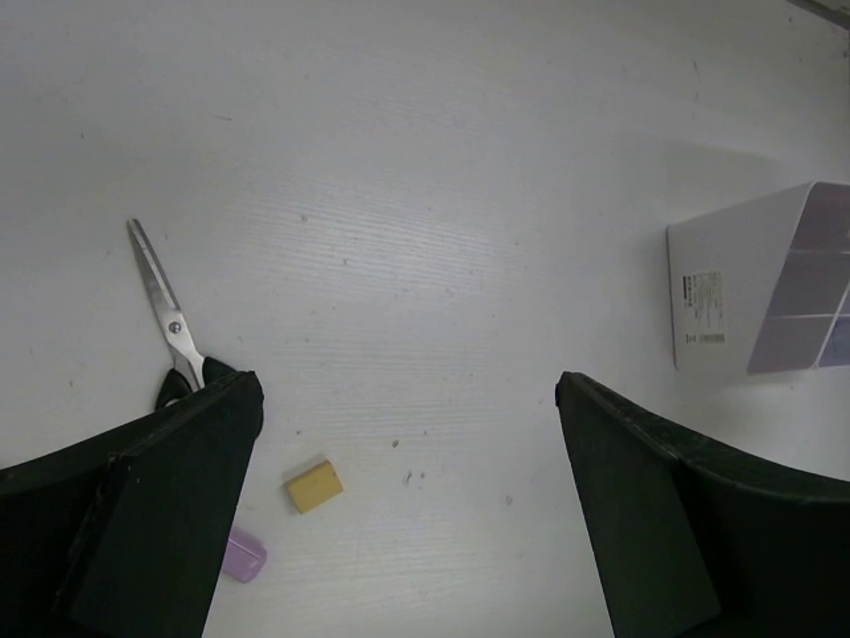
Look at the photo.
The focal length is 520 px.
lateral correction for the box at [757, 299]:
right
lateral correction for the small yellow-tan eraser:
left
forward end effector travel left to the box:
19.3 cm
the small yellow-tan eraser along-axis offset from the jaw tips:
5.3 cm
